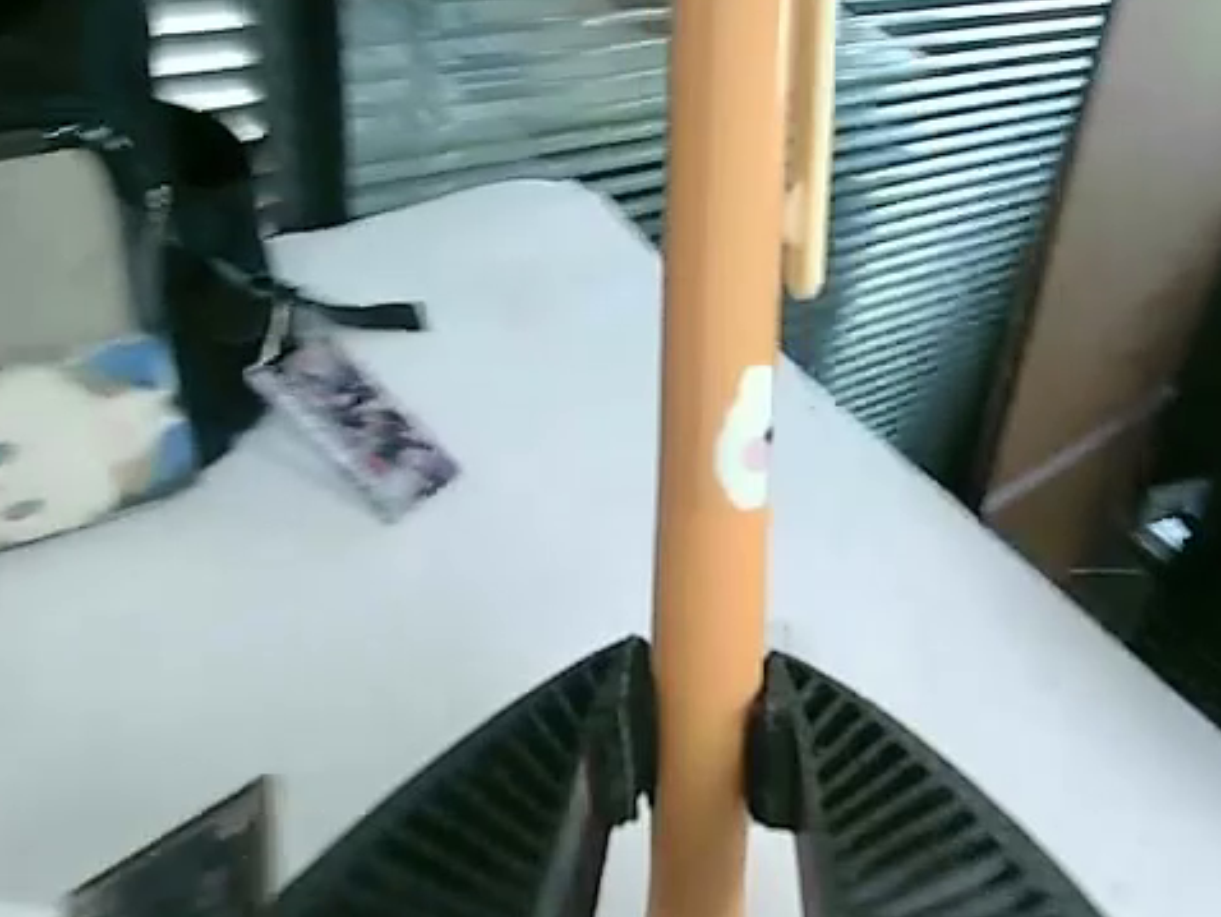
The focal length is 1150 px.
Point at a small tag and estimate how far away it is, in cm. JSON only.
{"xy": [353, 422], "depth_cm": 55.7}
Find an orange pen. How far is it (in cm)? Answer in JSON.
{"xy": [721, 386], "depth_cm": 12.1}
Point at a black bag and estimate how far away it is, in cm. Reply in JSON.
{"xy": [95, 157], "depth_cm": 41.6}
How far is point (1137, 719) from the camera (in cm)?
54.6
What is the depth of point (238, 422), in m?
0.55
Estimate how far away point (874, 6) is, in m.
0.94
